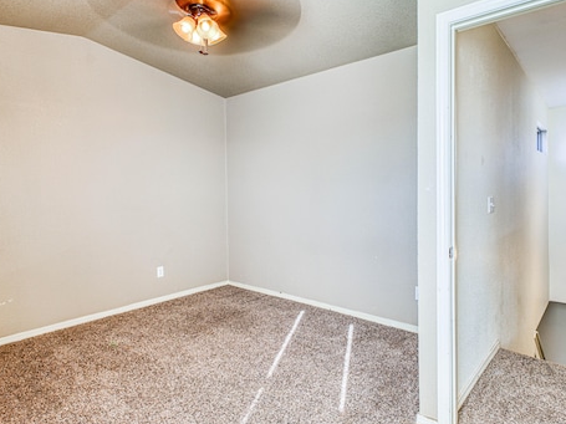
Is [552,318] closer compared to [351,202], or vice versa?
[351,202]

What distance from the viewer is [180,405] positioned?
79.3 inches

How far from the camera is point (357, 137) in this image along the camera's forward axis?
326cm

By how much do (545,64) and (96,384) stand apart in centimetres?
444

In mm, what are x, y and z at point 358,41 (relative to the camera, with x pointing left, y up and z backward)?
(-641, 1434, -2829)

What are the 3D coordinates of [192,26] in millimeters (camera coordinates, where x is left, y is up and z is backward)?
(581, 1199, -2225)

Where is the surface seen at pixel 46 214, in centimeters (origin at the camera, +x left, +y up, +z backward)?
(207, -1, -315)

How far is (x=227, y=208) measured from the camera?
14.8 feet

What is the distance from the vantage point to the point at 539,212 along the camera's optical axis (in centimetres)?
406

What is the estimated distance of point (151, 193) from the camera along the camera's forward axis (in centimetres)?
381

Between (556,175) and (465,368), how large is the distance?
158 inches

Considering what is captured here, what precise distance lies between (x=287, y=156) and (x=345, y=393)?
248 cm

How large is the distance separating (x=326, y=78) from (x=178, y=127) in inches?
69.7

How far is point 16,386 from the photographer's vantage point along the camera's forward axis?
2.30 meters

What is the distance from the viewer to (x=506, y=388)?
6.71ft

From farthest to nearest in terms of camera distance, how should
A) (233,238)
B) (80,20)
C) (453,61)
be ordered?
(233,238)
(80,20)
(453,61)

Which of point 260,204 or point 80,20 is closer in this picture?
point 80,20

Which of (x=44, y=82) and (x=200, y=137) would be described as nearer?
(x=44, y=82)

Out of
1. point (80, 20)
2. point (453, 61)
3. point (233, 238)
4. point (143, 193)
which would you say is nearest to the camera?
point (453, 61)

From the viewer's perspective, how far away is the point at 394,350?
102 inches

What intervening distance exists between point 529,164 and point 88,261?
457 cm

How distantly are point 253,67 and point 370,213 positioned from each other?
6.19 ft

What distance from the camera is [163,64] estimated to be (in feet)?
11.9
